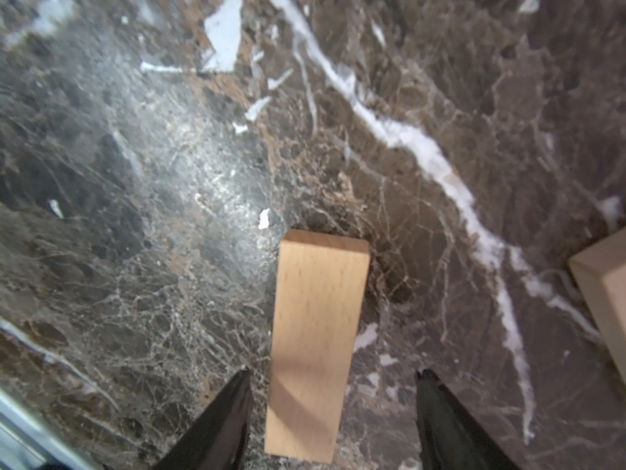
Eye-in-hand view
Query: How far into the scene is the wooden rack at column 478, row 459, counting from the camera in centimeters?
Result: not in this picture
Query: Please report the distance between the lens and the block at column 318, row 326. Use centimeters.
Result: 9.1
